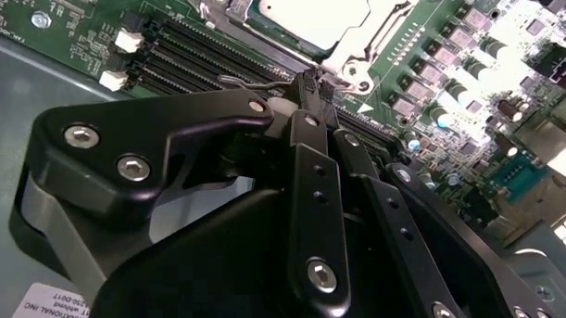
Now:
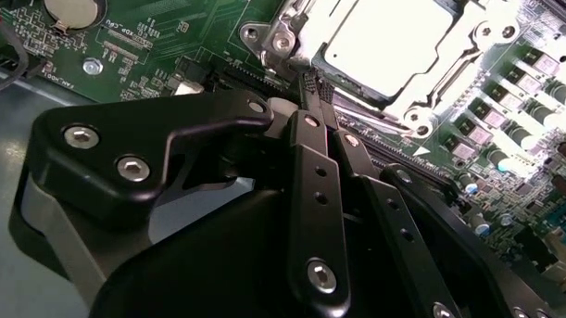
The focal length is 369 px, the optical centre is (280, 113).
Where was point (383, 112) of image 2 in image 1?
[322, 66]
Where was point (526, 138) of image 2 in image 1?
[462, 93]
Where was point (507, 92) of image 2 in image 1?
[440, 46]
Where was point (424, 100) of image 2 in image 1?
[362, 55]
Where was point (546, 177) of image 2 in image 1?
[489, 136]
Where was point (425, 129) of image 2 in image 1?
[367, 85]
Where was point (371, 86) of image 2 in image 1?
[308, 40]
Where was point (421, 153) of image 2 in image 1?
[364, 110]
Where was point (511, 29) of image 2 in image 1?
out of view
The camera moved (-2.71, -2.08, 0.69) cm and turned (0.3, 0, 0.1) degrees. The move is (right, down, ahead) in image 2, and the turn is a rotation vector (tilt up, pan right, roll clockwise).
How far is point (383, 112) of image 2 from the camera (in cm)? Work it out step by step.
Same point in image 1: (322, 66)
Lens distortion: small
With the camera's turn undone = (322, 66) rotated by (-0.3, 0, -0.1) degrees = (322, 68)
Disparity in x = 322 - 383 = -61 px
Pixels from centre = 322 - 280 = 42 px
Depth = (focal length * move right - pixels from centre * move ahead) / disparity = (369 * (-2.71) - 42 * 0.69) / (-61) = (-999.99 - 28.98) / (-61) = -1028.97 / (-61) = 16.9 cm
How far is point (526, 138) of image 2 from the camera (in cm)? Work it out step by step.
Same point in image 1: (462, 93)
Lens distortion: small
With the camera's turn undone = (462, 93) rotated by (-0.3, 0, -0.1) degrees = (462, 95)
Disparity in x = 462 - 526 = -64 px
Pixels from centre = 462 - 280 = 182 px
Depth = (focal length * move right - pixels from centre * move ahead) / disparity = (369 * (-2.71) - 182 * 0.69) / (-64) = (-999.99 - 125.58) / (-64) = -1125.57 / (-64) = 17.6 cm
